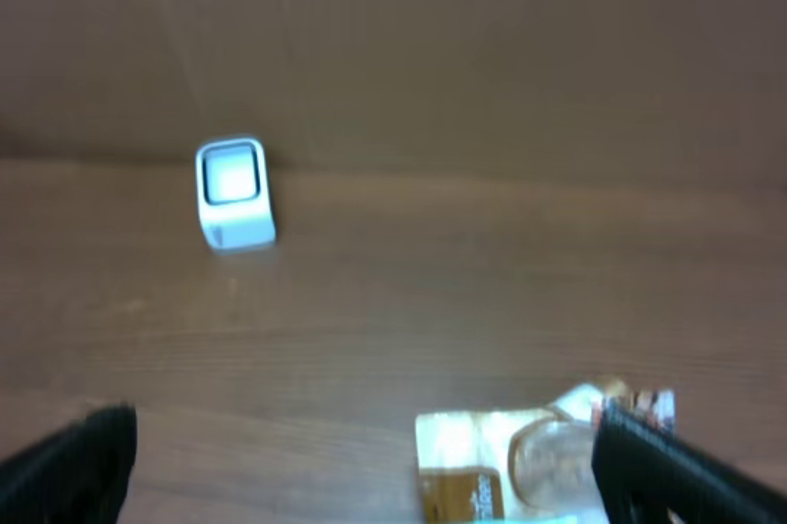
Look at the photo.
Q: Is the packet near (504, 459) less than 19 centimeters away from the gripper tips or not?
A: no
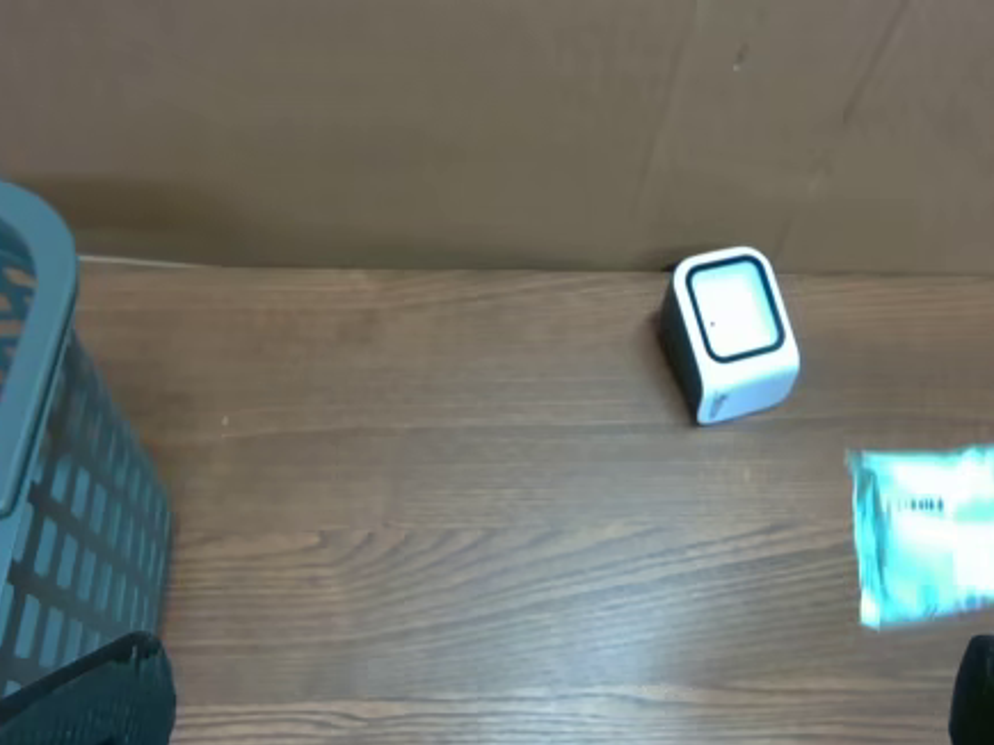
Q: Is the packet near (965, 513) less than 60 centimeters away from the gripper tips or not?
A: yes
